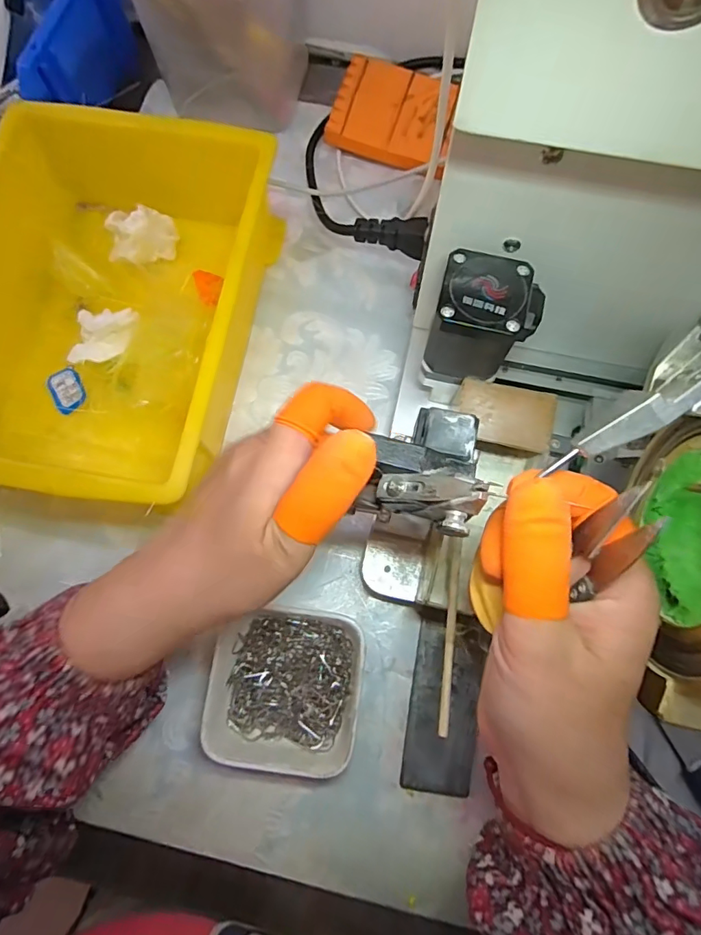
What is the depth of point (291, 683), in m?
0.257
